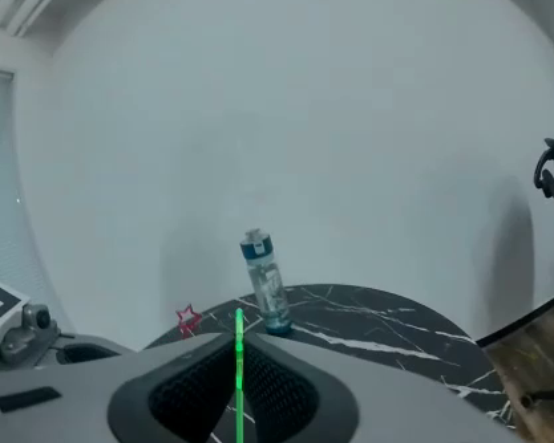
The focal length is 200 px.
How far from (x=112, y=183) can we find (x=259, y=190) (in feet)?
2.245

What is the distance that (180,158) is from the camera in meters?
0.711

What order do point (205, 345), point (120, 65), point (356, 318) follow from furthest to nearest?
point (120, 65), point (356, 318), point (205, 345)

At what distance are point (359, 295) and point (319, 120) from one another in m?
0.583

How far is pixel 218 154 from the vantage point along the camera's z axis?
2.323 feet

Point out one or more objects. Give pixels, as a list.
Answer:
- stick [241, 409]

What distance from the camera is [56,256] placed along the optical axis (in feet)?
2.522

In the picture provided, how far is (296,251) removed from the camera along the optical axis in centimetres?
75.2

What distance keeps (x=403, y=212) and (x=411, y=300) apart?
0.382m

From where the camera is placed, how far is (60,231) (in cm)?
75.2

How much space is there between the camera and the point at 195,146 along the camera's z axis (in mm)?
704

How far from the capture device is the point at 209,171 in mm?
717

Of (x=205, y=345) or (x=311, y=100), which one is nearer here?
(x=205, y=345)

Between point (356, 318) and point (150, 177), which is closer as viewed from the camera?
point (356, 318)

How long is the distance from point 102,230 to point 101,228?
1.1 cm

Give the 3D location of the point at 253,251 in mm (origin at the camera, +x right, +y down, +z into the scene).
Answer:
(-49, 63, 412)

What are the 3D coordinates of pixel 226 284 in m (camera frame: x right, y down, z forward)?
(-0.204, 0.261, 0.779)

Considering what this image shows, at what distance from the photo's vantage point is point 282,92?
668 millimetres
